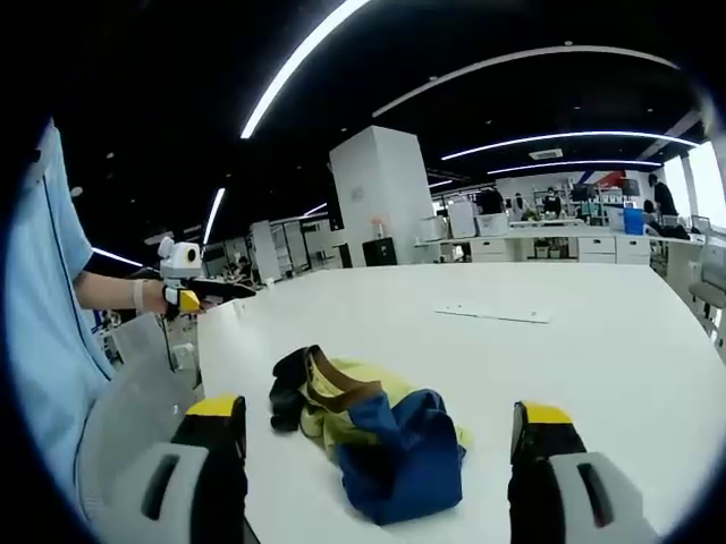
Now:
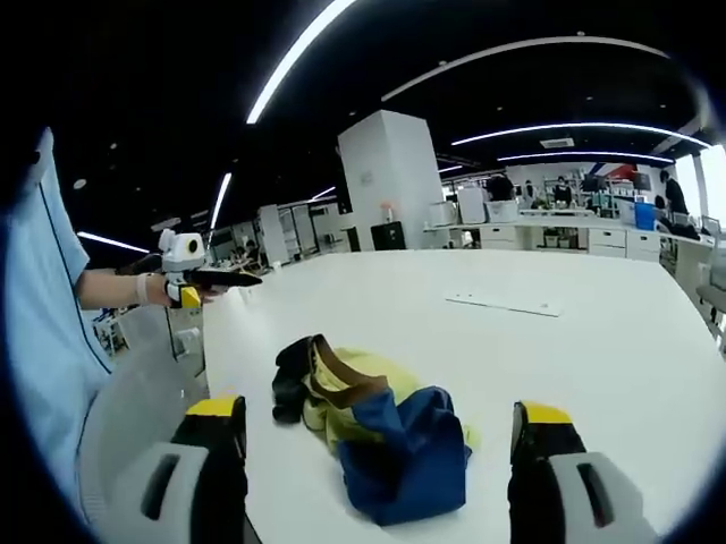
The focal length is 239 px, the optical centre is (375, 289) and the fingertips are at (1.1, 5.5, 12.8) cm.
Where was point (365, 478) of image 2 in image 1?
[363, 478]
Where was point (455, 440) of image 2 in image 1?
[448, 439]
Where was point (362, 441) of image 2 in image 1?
[358, 444]
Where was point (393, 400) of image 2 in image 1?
[387, 403]
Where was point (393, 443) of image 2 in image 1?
[387, 443]
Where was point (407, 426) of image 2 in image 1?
[402, 424]
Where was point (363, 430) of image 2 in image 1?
[359, 433]
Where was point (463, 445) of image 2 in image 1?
[456, 445]
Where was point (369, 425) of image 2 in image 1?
[364, 426]
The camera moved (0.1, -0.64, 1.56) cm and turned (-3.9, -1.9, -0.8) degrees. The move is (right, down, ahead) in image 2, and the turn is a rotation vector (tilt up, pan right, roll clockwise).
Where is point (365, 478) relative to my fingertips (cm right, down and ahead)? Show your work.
Same point in image 1: (363, 478)
Lens distortion: large, but it has little effect on this depth
Without the rotation = (363, 478) rotated by (3.9, 1.9, 0.8) degrees = (369, 453)
Parallax in y = 453 - 478 = -25 px
Pixels from centre = 453 - 289 = 164 px
Depth = (focal length * move down - pixels from centre * move ahead) / parallax = (239 * (-0.64) - 164 * 1.56) / (-25) = (-152.96 - 255.84) / (-25) = -408.8 / (-25) = 16.4 cm
Right of the camera ≈ -0.9 cm
Down from the camera ≈ 16.9 cm
Offset = (right, down, depth) - fingertips = (-0.9, 16.9, 16.4) - (1.1, 5.5, 12.8) = (-2.0, 11.4, 3.6) cm
Would closing now pinch that exact spot? no
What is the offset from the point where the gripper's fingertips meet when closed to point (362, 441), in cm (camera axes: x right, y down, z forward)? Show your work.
Same point in image 1: (358, 444)
Lens distortion: too large to triangulate
Depth by eye ≈ 20.6 cm
Right of the camera ≈ -1.4 cm
Down from the camera ≈ 15.3 cm
Offset = (right, down, depth) - fingertips = (-1.4, 15.3, 20.6) - (1.1, 5.5, 12.8) = (-2.5, 9.8, 7.8) cm
Would closing now pinch that exact spot? no
